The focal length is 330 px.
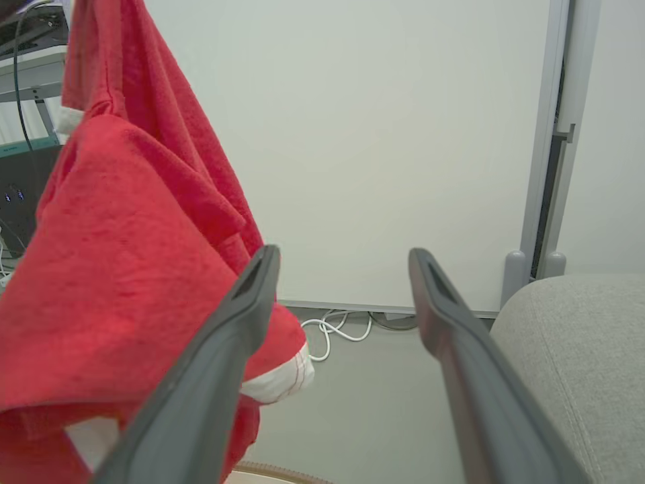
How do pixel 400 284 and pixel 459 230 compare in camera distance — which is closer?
pixel 459 230

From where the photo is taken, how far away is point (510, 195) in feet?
2.100

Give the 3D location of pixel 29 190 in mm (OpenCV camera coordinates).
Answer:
(-1451, -254, 1674)

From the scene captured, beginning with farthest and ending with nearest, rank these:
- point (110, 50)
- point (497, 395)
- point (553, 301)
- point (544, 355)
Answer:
point (553, 301), point (544, 355), point (110, 50), point (497, 395)

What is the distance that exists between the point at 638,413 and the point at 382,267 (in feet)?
1.918

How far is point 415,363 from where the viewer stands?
760 mm

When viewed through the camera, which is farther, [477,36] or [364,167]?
[364,167]

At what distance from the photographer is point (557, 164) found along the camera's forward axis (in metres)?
0.595

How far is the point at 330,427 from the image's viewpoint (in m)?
0.641

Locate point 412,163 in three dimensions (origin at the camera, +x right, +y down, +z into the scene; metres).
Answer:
(0.184, -0.162, 0.669)

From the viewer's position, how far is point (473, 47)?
1.810ft

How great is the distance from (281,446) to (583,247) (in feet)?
2.381

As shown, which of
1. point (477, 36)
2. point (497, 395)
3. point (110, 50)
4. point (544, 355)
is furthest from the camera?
point (477, 36)

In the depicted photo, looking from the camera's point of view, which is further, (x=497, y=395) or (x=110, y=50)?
(x=110, y=50)

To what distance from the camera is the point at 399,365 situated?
759 millimetres

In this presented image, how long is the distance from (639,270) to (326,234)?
68.1 cm

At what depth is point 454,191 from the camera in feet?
2.195

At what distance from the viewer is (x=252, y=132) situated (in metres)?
0.737

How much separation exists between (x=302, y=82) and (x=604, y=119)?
565mm

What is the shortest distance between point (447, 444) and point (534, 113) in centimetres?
62.1

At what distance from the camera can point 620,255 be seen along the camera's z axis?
625 millimetres

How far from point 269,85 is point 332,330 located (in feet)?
2.016

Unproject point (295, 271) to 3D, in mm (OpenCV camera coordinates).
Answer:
(-71, 77, 867)
